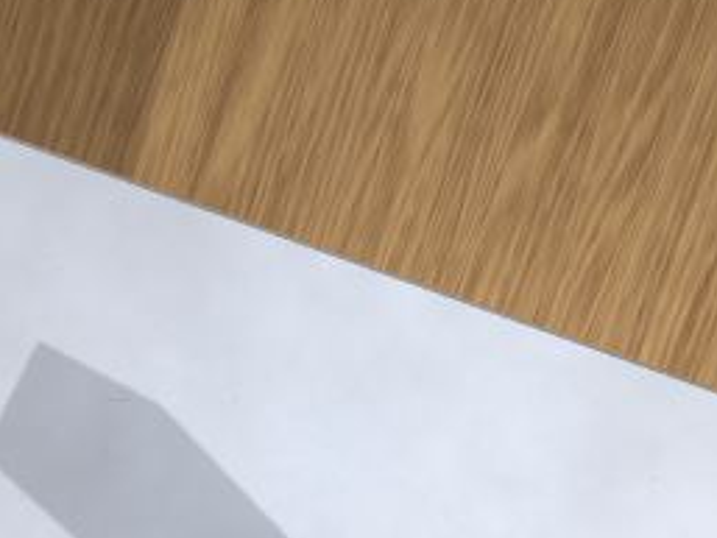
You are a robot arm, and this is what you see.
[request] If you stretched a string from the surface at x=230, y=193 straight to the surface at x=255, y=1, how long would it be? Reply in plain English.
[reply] Around 275 millimetres, point to point.
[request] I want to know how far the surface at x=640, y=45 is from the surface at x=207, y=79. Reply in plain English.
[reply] Around 628 millimetres.
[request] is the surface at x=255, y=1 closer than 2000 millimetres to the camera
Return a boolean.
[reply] true
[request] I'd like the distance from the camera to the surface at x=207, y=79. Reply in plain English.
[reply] 1039 millimetres from the camera.
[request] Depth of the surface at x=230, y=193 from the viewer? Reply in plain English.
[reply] The camera is 1015 millimetres from the surface at x=230, y=193.
